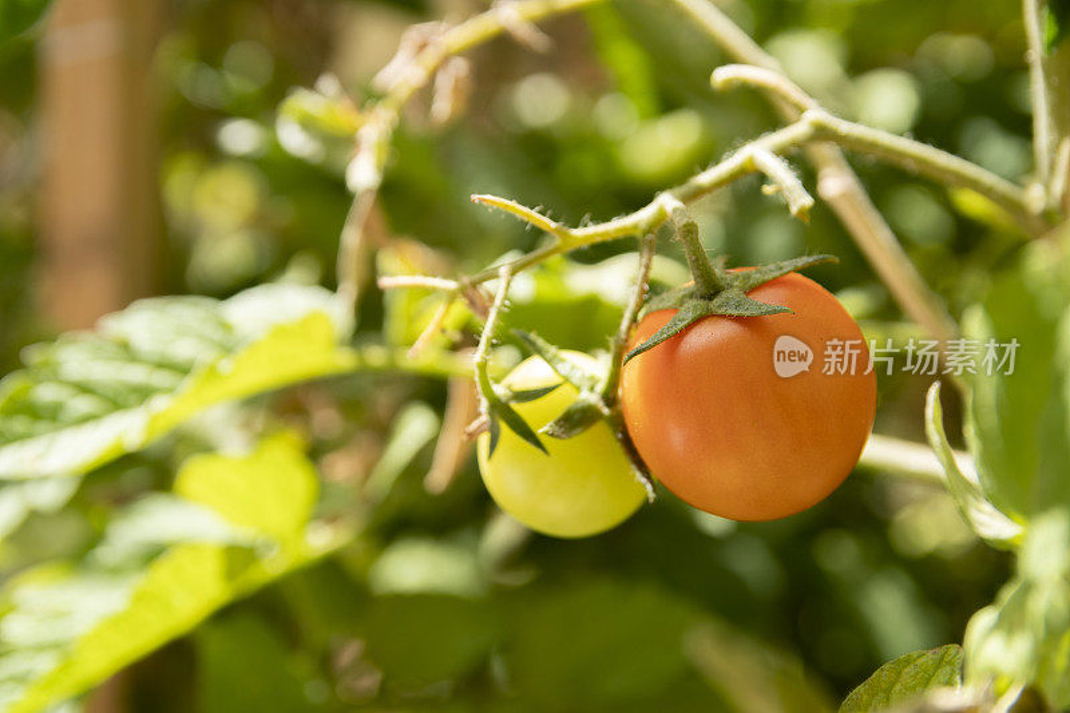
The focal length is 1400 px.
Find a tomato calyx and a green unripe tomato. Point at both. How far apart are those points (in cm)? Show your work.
Tomato calyx: at (721, 297), depth ≈ 17.0 cm
Green unripe tomato: at (567, 468), depth ≈ 18.3 cm
Offset in the image plane ≈ 2.9 cm
Depth offset = 18.3 − 17.0 = 1.3 cm
Straight-line distance = √(offset in the image plane² + depth offset²) = √(2.9² + 1.3²) = 3.2 cm
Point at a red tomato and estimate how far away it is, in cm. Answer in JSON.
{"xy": [752, 407], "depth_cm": 16.4}
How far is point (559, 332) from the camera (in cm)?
22.9
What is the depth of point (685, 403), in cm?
16.6
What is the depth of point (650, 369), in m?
0.169
